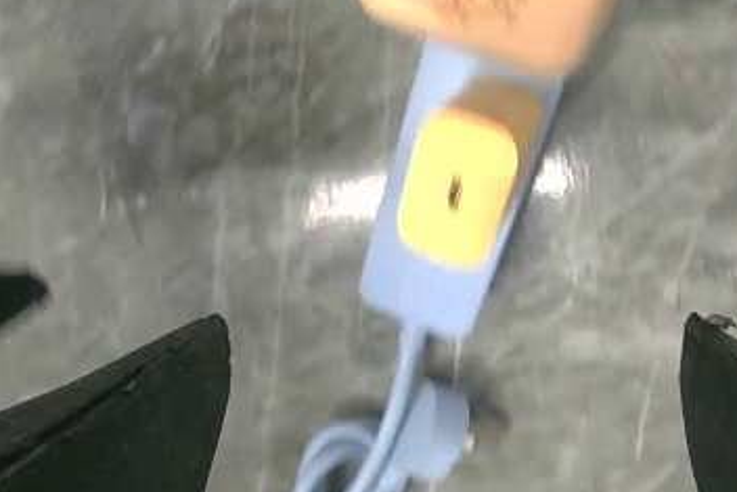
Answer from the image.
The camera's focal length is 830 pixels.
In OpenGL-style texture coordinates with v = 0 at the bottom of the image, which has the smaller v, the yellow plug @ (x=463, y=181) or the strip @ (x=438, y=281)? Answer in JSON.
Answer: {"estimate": "the strip"}
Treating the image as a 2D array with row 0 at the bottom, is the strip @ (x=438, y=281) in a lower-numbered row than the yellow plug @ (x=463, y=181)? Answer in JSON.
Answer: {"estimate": "yes"}
